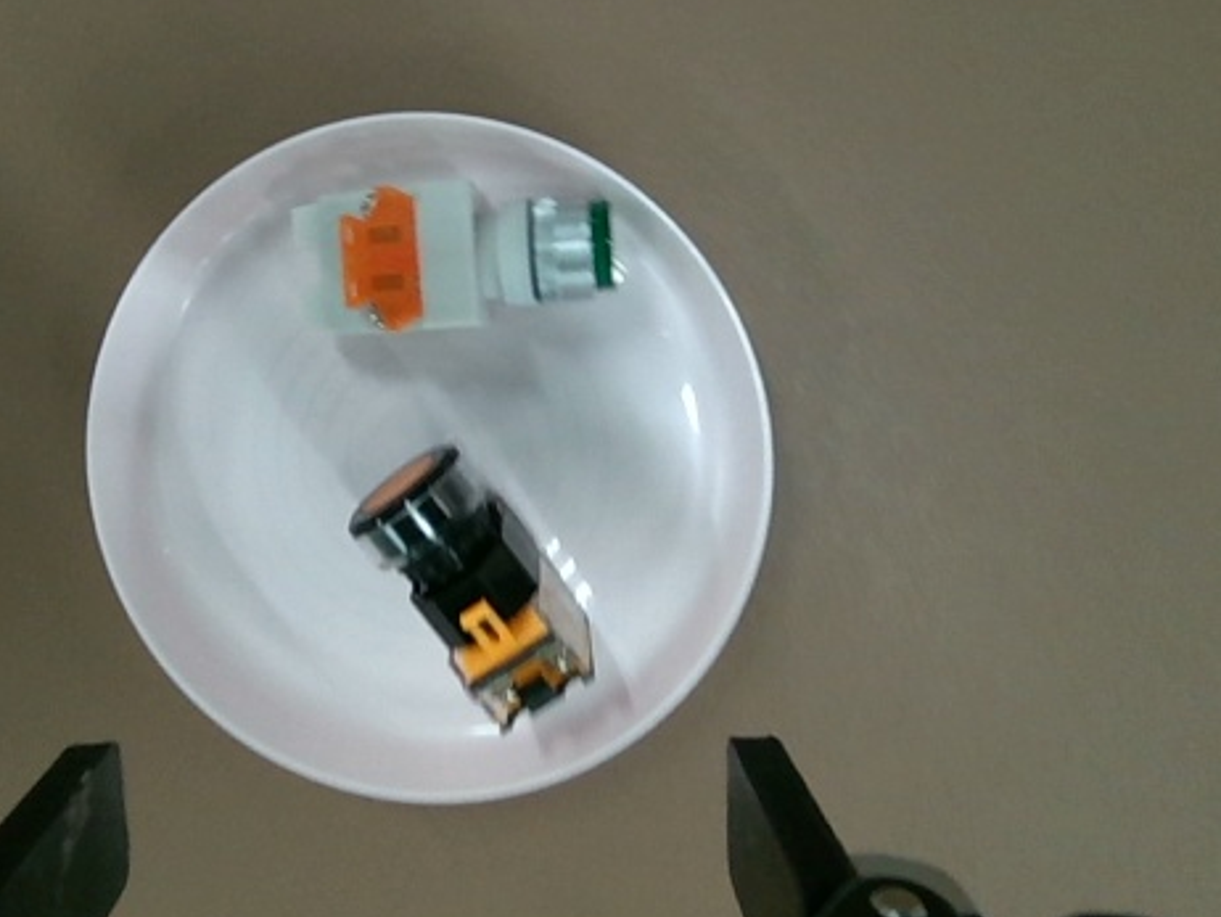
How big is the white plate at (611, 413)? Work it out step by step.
Physical size ≈ 18.5 cm
Edges: (429, 114), (429, 802)
Size in pixels = 802 - 114 = 688 px
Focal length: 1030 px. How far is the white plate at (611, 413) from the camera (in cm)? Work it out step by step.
Depth = focal length * physical size / size in pixels = 1030 * 18.5 / 688 = 27.7 cm
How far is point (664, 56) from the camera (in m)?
0.272
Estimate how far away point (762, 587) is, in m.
0.281
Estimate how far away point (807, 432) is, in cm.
27.6
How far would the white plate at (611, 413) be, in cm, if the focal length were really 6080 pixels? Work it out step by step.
Depth = focal length * physical size / size in pixels = 6080 * 18.5 / 688 = 163.5 cm
